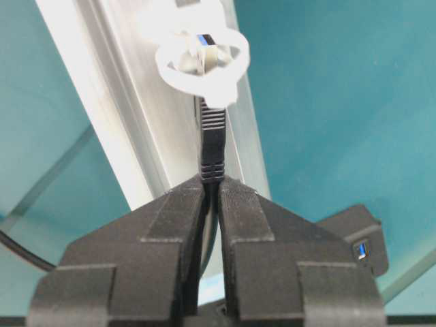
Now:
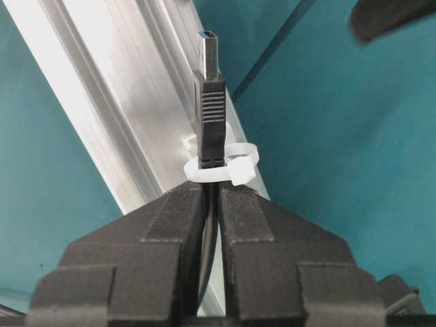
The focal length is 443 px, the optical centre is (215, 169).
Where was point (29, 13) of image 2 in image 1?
out of view
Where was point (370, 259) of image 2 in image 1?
[340, 185]
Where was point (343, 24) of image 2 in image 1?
out of view
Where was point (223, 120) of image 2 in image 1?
moved
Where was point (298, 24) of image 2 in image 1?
out of view
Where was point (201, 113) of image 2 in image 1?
moved
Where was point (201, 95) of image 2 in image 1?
moved
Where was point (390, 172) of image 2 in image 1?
[383, 94]
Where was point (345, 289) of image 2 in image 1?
on the gripper
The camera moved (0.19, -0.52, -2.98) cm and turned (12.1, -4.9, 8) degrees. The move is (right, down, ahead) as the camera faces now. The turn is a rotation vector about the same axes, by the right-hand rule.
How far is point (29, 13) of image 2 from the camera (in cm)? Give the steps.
Same point in image 1: out of view, so can't triangulate
Estimated depth ≈ 15.8 cm
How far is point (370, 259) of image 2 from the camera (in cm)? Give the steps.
Same point in image 1: (340, 185)
Lens distortion: small
With the camera's turn undone = (340, 185) rotated by (-12.1, 4.9, -8) degrees = (394, 261)
Parallax in x = 394 - 370 = 24 px
Pixels from centre = 394 - 215 = 179 px
Depth = (focal length × move right - pixels from centre × move ahead) / parallax = (443 × 0.19 - 179 × (-2.98)) / 24 = (84.17 - (-533.42)) / 24 = 617.59 / 24 = 25.7 cm
